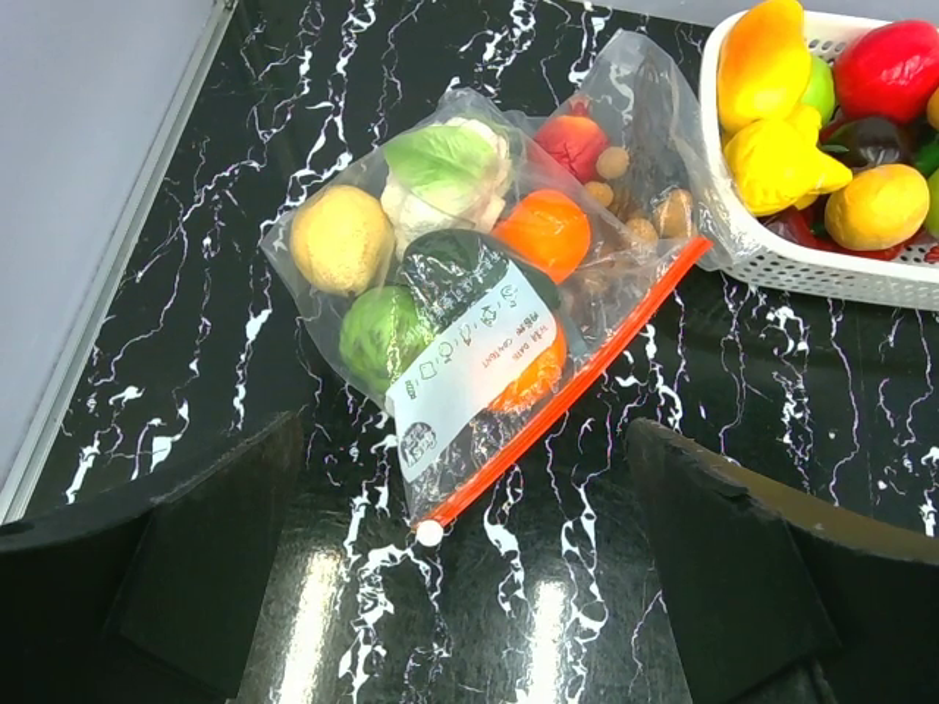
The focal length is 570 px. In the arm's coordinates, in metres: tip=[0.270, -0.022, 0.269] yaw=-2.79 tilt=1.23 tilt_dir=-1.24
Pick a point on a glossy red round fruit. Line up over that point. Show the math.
Glossy red round fruit: pixel (571, 143)
Where the gripper would land: (442, 511)
Error right in the picture: about 0.085 m
Error up in the picture: about 0.262 m
Picture right, in the arm's axes = (cos(yaw), sin(yaw)) = (cos(-2.79), sin(-2.79)) = (-0.939, -0.344)
Picture up, in the arm's axes = (-sin(yaw), cos(yaw)) = (0.344, -0.939)
Move = error right * picture right + error up * picture up = 0.085 * (-0.939, -0.344) + 0.262 * (0.344, -0.939) = (0.010, -0.275) m
Goal = tip + move = (0.270, -0.022) + (0.010, -0.275) = (0.280, -0.297) m
Length of the move = sqrt(0.010^2 + (-0.275)^2) = 0.275 m
Lined up before moving (within 0.02 m)? 0.275 >= 0.02, so no
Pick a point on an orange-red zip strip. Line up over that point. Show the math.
Orange-red zip strip: pixel (583, 377)
Where the gripper would land: (442, 511)
Error right in the picture: about 0.087 m
Error up in the picture: about 0.084 m
Picture right, in the arm's axes = (cos(yaw), sin(yaw)) = (cos(-2.79), sin(-2.79)) = (-0.939, -0.344)
Picture up, in the arm's axes = (-sin(yaw), cos(yaw)) = (0.344, -0.939)
Move = error right * picture right + error up * picture up = 0.087 * (-0.939, -0.344) + 0.084 * (0.344, -0.939) = (-0.053, -0.109) m
Goal = tip + move = (0.270, -0.022) + (-0.053, -0.109) = (0.217, -0.131) m
Length of the move = sqrt((-0.053)^2 + (-0.109)^2) = 0.121 m
Lined up before moving (within 0.02 m)? 0.121 >= 0.02, so no
